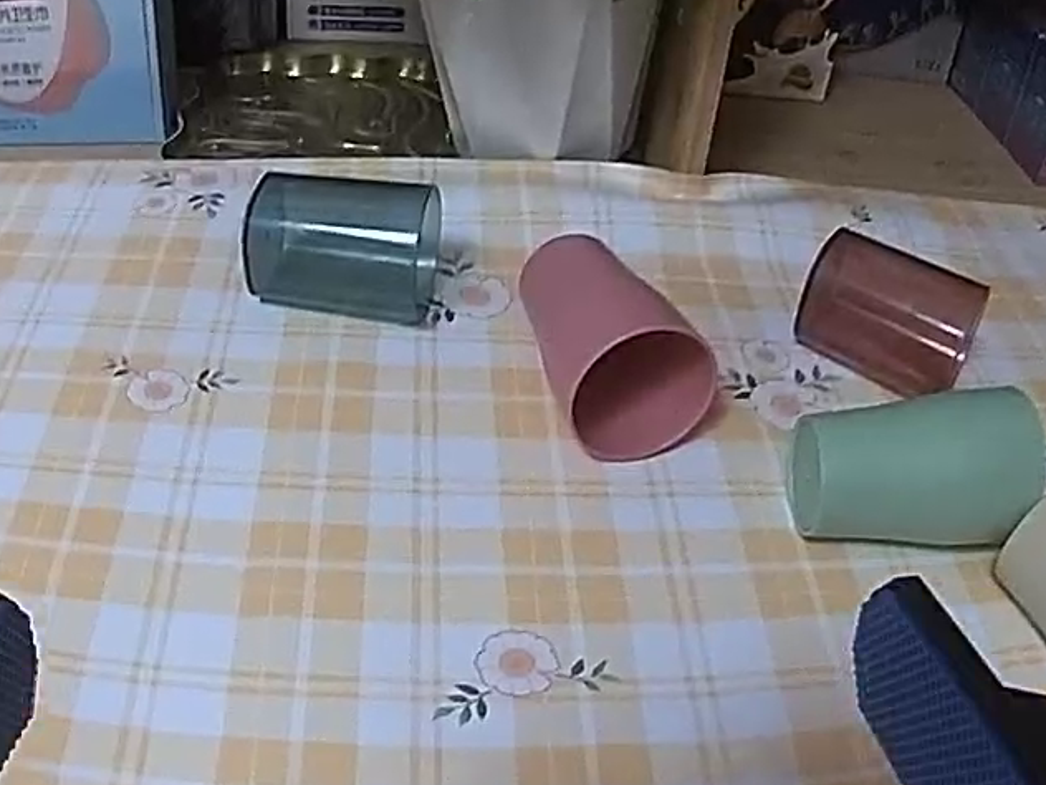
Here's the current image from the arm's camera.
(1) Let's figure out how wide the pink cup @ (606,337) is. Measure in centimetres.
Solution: I'd estimate 6.2cm.
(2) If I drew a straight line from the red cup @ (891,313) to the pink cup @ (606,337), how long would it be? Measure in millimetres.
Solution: About 169mm apart.
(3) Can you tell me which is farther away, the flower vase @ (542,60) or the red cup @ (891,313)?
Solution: The flower vase, it's more distant.
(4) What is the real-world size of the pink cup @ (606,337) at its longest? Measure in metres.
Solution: Looks like 0.115m.
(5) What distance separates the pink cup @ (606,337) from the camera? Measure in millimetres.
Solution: Around 425mm.
